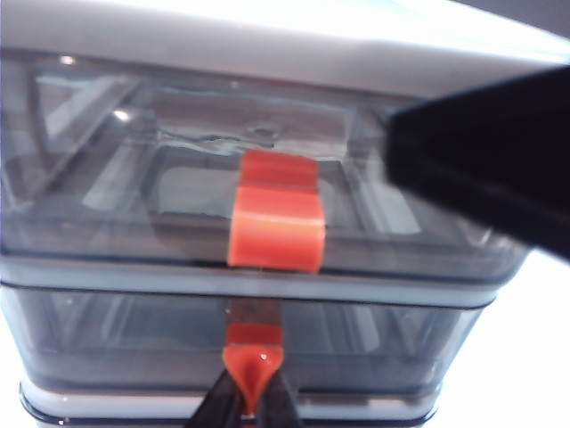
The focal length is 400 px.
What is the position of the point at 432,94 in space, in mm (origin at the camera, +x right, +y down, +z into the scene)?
(25, -22, 73)

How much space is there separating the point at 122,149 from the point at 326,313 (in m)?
0.061

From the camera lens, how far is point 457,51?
0.233 feet

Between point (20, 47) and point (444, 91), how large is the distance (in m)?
0.071

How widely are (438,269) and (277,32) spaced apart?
0.064 metres

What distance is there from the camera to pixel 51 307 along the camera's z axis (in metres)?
0.097

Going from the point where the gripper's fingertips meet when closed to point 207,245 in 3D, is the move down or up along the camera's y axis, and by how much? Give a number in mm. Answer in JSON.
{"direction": "up", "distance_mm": 31}

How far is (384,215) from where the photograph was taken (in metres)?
0.086

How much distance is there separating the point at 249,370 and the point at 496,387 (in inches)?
6.47

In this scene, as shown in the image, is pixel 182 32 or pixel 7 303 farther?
pixel 7 303

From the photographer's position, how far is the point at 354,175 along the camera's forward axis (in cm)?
8.1

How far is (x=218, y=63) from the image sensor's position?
68 mm

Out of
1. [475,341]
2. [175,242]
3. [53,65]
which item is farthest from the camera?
[475,341]

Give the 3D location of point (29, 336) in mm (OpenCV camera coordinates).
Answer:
(-67, 31, 104)

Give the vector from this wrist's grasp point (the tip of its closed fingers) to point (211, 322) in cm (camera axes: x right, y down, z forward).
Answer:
(-1.1, -1.1, 0.7)

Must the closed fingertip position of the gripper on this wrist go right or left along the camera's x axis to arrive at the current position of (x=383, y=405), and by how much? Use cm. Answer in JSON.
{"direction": "right", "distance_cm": 3.7}

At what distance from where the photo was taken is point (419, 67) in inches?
2.80

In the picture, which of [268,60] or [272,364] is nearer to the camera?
[268,60]

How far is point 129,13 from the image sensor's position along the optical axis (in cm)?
6.5

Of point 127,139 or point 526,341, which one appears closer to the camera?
point 127,139

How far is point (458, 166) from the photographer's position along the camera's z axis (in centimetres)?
5.6

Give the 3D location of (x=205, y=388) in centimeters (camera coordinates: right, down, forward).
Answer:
(-2.5, 4.9, 11.6)

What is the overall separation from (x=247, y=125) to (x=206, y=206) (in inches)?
0.76

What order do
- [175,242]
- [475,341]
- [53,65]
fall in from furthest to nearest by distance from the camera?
[475,341], [175,242], [53,65]

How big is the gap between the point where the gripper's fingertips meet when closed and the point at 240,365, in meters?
0.007

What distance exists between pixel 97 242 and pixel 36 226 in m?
0.012

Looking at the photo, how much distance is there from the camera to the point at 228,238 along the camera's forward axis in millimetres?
87
